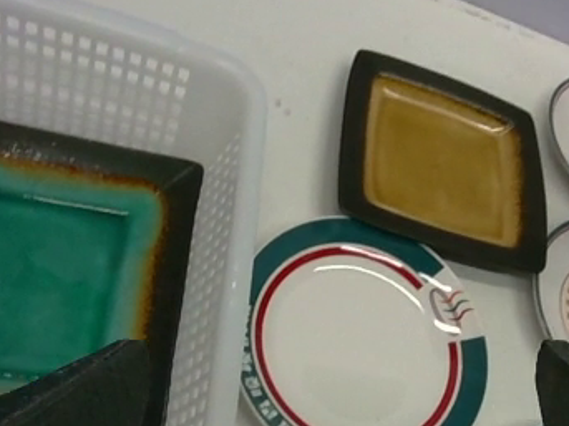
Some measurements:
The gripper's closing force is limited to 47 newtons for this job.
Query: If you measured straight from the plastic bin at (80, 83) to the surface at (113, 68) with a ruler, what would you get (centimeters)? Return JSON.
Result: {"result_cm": 2.5}
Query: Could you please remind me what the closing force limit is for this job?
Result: The closing force limit is 47 newtons.
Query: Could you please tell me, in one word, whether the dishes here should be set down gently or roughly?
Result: Gently
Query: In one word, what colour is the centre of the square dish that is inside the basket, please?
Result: Green
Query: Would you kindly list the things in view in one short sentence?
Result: I can see a white plastic basket holding a green and black square dish, a brown and black square dish, a round white plate with a green and red rim, parts of other round white dishes, and dark gripper fingers.
